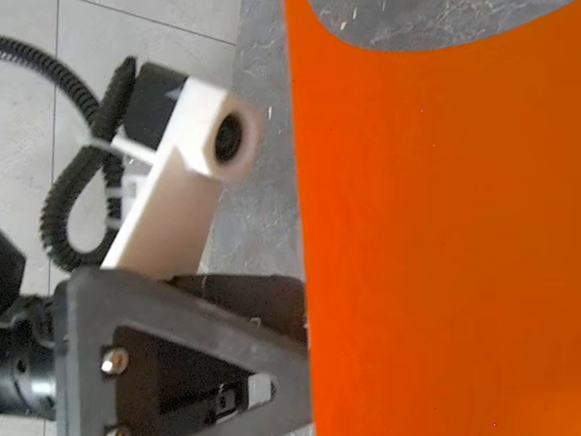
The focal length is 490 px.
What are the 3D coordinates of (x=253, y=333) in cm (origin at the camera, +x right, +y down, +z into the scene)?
(-1.0, 3.1, 13.3)

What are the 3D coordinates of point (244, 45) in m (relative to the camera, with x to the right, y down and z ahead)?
(-0.045, -0.161, 0.534)

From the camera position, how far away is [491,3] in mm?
199

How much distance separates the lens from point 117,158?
0.21 meters

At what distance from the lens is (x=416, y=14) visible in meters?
0.25

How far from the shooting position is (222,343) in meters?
0.13

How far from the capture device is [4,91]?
57.7cm

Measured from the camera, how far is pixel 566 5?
0.535ft

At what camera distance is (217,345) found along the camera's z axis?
13.5cm

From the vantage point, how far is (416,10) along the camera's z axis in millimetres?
247

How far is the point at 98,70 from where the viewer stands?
603 mm

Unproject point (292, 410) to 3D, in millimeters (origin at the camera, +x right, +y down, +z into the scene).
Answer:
(1, 49, 127)
